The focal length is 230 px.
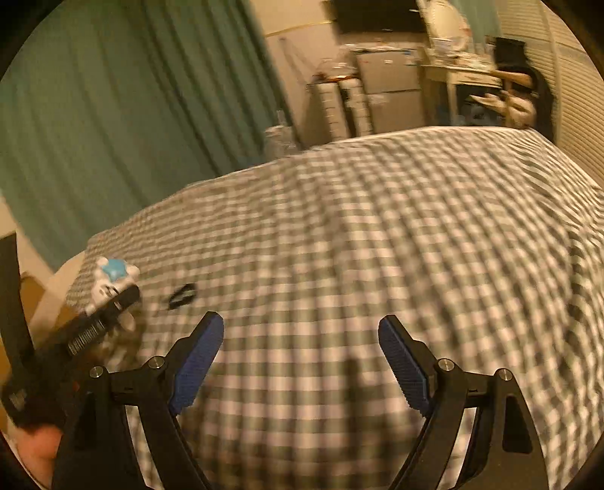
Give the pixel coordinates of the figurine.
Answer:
(111, 279)

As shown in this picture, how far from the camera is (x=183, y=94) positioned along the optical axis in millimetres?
1363

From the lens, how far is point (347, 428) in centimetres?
10.0

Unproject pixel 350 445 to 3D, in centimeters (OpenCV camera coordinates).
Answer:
(2.7, 10.6, 9.3)

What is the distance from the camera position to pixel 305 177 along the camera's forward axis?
0.271m

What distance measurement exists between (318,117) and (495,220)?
1.722 meters

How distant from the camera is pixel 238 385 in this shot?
0.444 feet

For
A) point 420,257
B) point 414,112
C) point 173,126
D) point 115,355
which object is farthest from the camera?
point 173,126

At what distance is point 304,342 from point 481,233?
6.60 inches

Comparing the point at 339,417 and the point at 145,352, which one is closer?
the point at 339,417

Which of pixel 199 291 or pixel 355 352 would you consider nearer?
pixel 355 352

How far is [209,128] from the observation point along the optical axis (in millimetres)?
1618

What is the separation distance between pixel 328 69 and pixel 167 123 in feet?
4.121

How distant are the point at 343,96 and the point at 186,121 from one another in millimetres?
1265

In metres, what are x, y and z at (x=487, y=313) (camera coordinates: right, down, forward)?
(0.124, 0.041, 0.114)

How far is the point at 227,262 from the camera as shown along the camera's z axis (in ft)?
0.730

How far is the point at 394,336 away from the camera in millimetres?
91

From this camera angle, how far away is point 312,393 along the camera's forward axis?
0.121 meters
